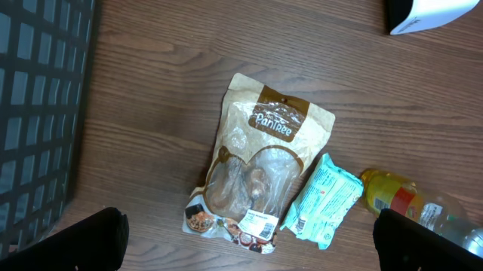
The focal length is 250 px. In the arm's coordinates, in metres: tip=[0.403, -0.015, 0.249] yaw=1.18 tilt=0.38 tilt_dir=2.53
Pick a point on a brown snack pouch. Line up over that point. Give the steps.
Brown snack pouch: pixel (275, 127)
Spot straight below the gripper: (226, 147)
Gap right in the picture ≈ 0.068 m
Gap up in the picture ≈ 0.027 m
Picture right, in the arm's axes = (cos(yaw), sin(yaw)) = (cos(1.18), sin(1.18)) = (0.381, 0.925)
Picture up, in the arm's axes = (-sin(yaw), cos(yaw)) = (-0.925, 0.381)
Move = gap right × picture right + gap up × picture up = 0.068 × (0.381, 0.925) + 0.027 × (-0.925, 0.381) = (0.001, 0.073) m
Goal = tip + move = (0.403, -0.015) + (0.001, 0.073) = (0.404, 0.058) m
Length of the move = √(0.001² + 0.073²) = 0.073 m
Lined up before moving (within 0.02 m)? 0.073 ≥ 0.02, so no
